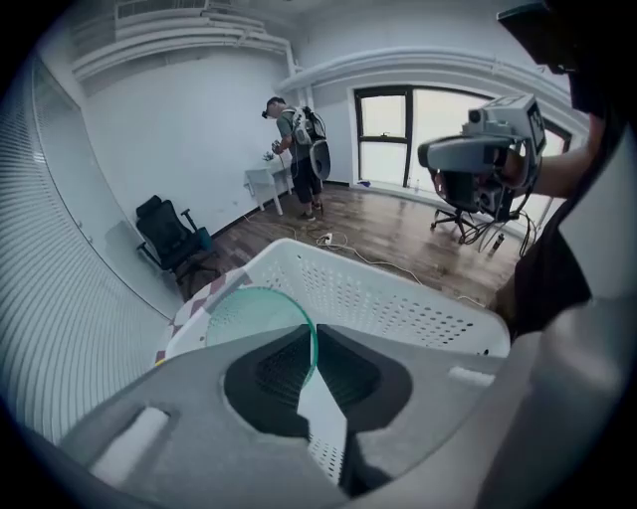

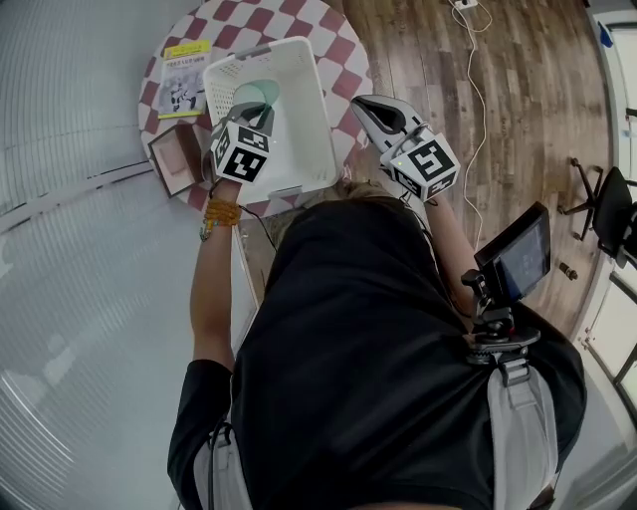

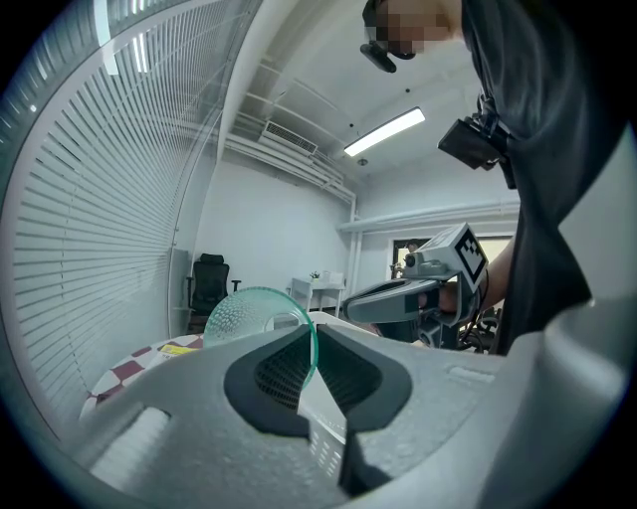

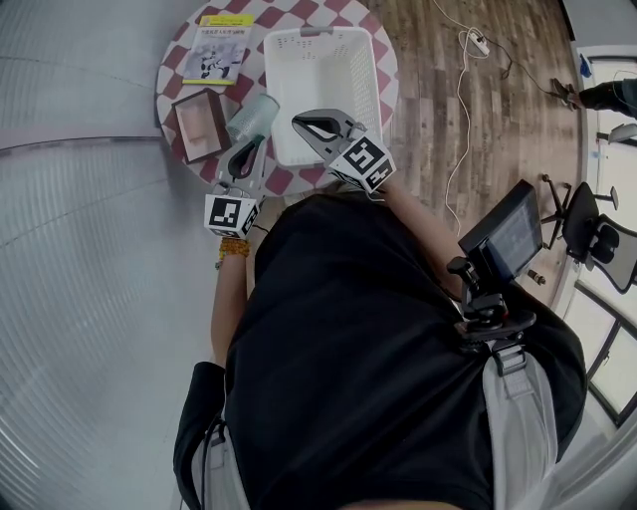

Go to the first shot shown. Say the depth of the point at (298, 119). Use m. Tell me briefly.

1.25 m or so.

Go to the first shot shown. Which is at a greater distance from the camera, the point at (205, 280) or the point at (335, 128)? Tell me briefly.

The point at (335, 128) sits farther back.

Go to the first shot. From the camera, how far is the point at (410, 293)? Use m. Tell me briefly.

I'd estimate 0.17 m.

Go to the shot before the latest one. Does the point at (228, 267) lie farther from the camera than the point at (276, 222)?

no

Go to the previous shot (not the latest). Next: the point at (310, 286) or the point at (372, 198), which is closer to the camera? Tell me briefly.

The point at (310, 286) is closer to the camera.

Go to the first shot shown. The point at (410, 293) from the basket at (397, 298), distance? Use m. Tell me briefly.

About 0.02 m, straight-line.

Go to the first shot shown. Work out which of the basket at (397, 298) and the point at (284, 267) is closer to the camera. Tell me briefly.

The basket at (397, 298), by the look of it.

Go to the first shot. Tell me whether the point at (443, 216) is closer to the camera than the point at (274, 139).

yes

